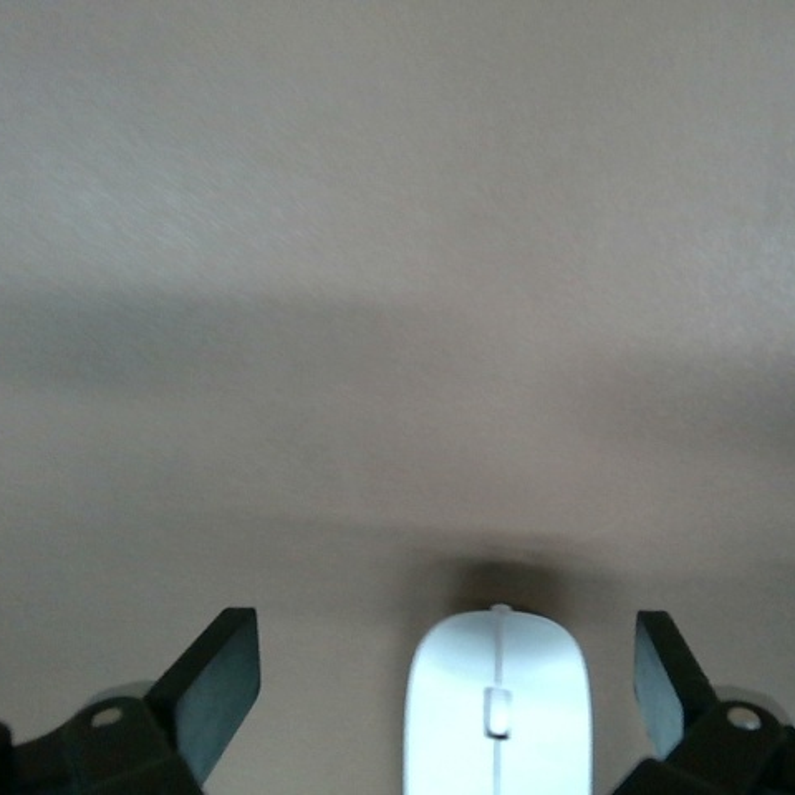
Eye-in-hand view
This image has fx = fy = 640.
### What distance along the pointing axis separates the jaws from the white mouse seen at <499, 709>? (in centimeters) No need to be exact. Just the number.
2

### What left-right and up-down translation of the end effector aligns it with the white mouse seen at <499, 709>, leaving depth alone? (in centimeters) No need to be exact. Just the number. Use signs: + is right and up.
(1, -3)

